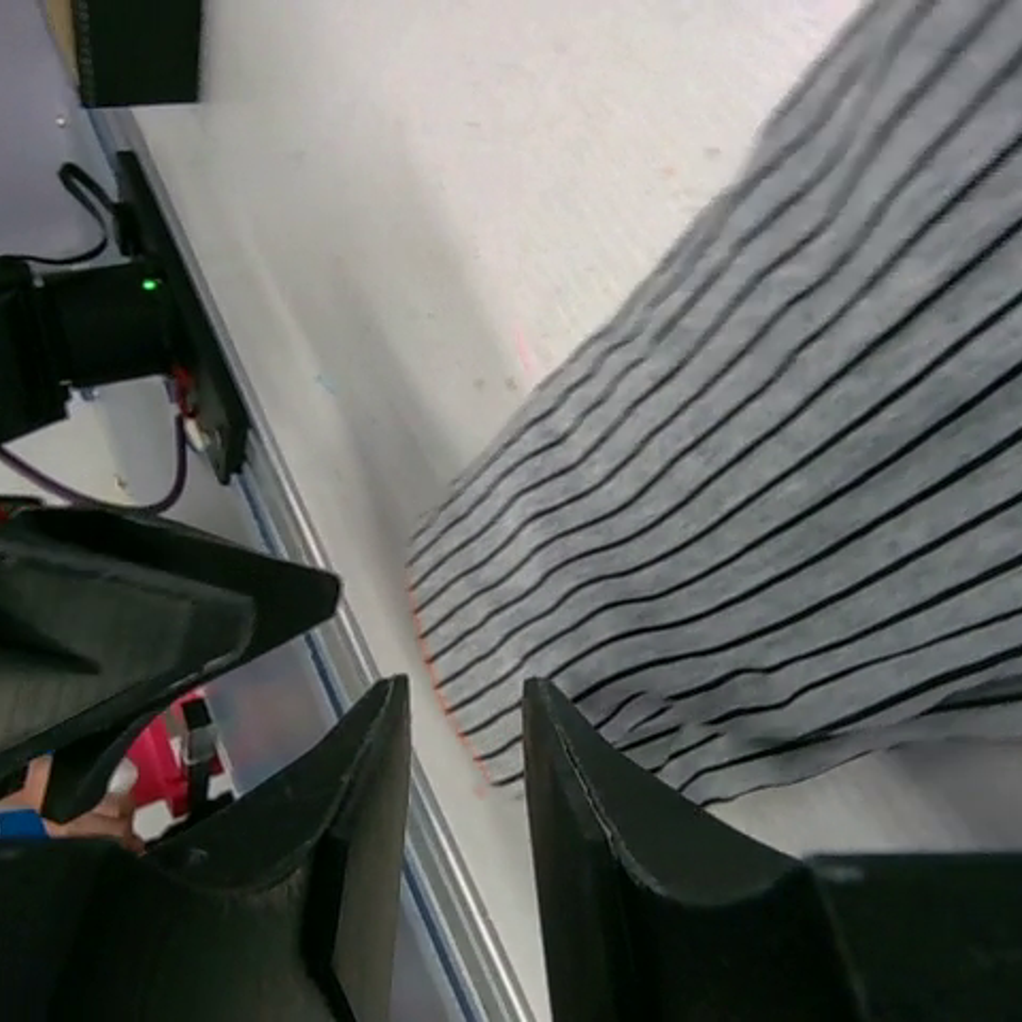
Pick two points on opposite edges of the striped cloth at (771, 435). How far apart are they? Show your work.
True span ≈ 10.9 cm
Opposite edges: (771, 116), (771, 786)
Span in the image = 786 - 116 = 670 px
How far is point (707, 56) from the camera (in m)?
0.13
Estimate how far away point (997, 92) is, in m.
0.09
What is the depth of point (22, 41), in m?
0.59
